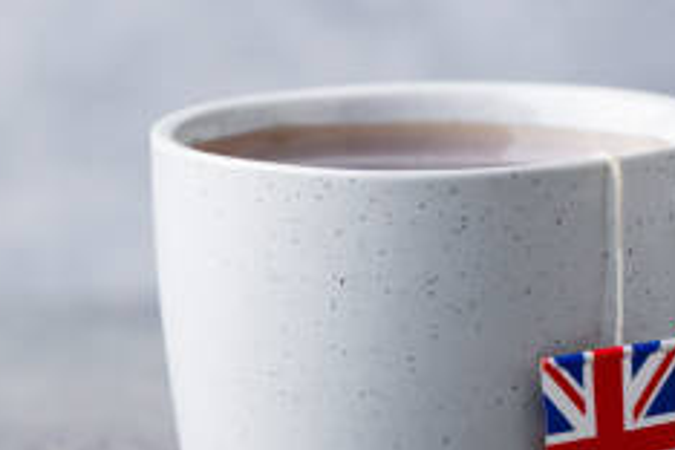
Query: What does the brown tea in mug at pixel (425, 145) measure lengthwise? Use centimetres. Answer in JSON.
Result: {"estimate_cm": 8.1}
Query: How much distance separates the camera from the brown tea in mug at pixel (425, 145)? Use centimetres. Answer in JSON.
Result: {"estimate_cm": 63.6}
